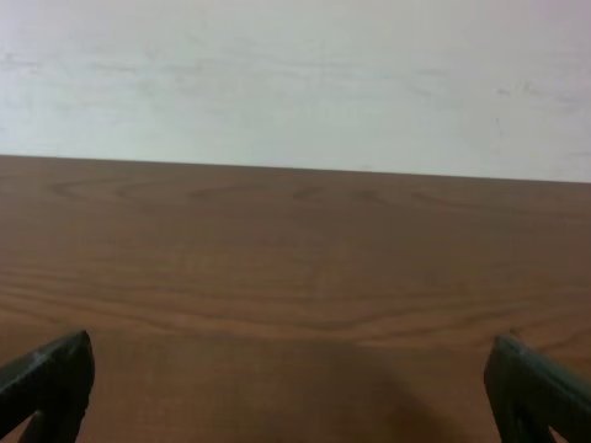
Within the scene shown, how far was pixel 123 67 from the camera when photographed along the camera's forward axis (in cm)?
55.5

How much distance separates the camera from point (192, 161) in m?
0.625

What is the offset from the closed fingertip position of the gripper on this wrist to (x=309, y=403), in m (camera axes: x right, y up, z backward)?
(0.011, -0.090, -0.180)

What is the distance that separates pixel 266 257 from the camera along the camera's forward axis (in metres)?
0.419

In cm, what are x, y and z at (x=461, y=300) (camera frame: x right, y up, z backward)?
(15.4, -7.4, -37.3)

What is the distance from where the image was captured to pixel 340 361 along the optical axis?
12.06 inches

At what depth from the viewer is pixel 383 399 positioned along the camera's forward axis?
27.9 cm

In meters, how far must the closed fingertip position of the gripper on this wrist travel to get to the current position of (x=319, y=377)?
0.215

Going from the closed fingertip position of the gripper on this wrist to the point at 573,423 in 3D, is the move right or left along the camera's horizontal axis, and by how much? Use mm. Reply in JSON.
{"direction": "right", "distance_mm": 49}

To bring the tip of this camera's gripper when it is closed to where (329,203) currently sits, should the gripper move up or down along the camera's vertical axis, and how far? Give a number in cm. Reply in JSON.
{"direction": "up", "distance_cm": 5.8}

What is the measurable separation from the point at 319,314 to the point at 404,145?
1.143 feet

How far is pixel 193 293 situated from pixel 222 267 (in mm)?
45

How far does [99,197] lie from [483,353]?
1.551 feet

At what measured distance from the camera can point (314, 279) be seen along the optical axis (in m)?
0.391

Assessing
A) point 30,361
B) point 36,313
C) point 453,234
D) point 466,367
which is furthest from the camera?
point 453,234

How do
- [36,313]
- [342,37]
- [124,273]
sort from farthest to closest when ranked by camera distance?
[342,37] → [124,273] → [36,313]

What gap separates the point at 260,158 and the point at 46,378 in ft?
1.823

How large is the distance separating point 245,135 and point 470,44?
0.333 metres

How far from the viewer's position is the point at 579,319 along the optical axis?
357 millimetres

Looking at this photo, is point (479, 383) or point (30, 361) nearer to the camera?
point (30, 361)

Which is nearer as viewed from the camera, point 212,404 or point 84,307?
point 212,404

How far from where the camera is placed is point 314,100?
1.872 ft

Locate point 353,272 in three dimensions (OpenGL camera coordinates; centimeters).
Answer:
(5.9, -5.1, -40.4)

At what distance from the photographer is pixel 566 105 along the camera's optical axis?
562mm

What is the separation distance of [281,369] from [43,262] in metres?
0.270

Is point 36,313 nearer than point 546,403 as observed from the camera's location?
No

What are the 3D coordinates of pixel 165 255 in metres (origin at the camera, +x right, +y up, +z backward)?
(-0.136, -0.035, -0.416)
